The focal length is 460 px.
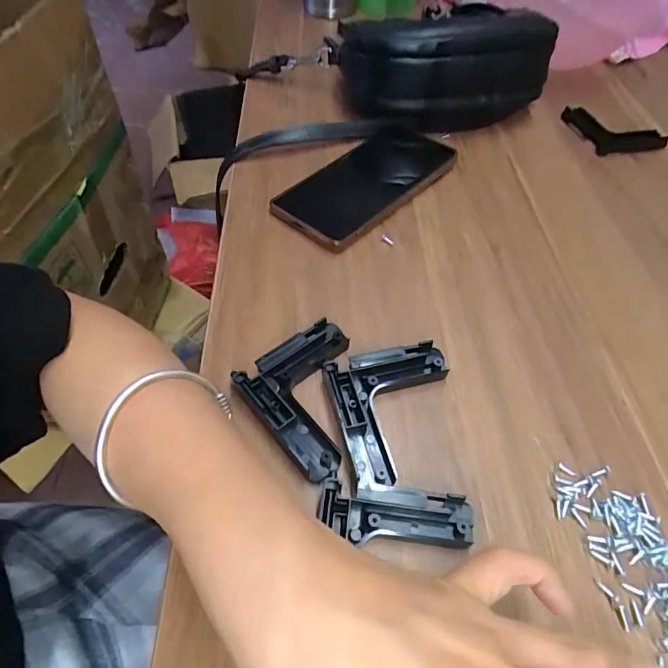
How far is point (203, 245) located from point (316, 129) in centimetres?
78.0

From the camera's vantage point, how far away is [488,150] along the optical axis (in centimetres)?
41.7

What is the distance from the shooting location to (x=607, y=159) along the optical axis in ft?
1.38

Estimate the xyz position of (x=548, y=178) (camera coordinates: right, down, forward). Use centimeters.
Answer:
(18.4, -13.4, 39.1)

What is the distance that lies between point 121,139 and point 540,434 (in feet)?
2.00

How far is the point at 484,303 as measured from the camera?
1.055 ft

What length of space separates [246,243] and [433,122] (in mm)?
208

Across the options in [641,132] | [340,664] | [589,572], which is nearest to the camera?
[340,664]

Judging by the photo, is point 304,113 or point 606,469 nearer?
point 606,469

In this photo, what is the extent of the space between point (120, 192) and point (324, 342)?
486 mm

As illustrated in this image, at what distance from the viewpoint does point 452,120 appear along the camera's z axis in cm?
41.8

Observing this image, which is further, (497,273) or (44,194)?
(44,194)

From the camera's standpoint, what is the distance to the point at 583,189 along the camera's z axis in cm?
38.3

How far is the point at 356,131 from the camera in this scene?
0.41 meters

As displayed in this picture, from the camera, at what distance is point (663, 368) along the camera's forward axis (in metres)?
0.29

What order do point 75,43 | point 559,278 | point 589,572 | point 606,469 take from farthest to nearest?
point 75,43, point 559,278, point 606,469, point 589,572

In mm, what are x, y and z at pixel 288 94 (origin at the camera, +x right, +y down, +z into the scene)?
(-49, -258, 486)

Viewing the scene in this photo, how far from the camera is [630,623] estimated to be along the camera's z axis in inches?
8.11

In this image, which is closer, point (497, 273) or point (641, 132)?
point (497, 273)

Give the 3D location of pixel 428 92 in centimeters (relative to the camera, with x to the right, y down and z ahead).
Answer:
(8.1, -20.8, 39.0)

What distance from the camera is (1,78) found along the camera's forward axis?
386 mm

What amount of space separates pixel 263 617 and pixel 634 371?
266 mm

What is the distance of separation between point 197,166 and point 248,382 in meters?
0.96
